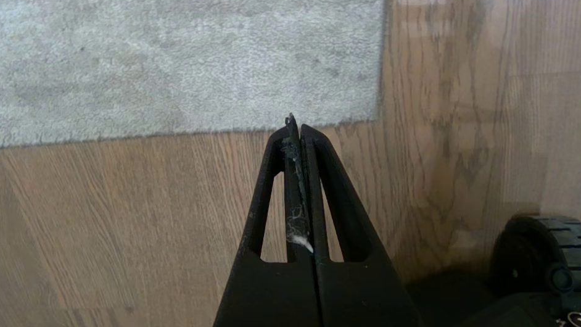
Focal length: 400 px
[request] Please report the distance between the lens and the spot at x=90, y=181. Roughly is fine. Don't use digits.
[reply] twenty inches
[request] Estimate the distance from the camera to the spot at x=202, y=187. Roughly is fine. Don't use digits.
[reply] twenty-one inches
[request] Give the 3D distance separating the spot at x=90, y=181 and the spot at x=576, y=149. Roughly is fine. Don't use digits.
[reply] twenty-five inches
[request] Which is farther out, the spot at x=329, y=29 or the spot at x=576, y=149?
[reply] the spot at x=576, y=149
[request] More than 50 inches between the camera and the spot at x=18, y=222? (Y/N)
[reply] N
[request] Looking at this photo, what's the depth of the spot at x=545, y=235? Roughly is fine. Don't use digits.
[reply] nineteen inches
